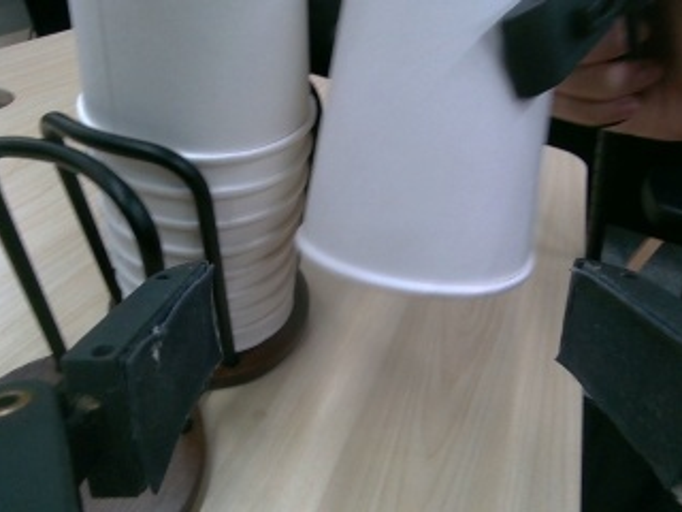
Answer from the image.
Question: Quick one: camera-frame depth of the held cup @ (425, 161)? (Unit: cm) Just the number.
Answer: 13.3

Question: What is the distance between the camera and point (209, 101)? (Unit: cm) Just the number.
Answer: 14.4

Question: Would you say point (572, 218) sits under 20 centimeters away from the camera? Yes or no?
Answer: no

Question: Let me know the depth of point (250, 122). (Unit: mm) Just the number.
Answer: 153

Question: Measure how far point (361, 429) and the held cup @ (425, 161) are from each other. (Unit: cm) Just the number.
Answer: 14.2

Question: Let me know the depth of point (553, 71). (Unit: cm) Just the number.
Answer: 12.2

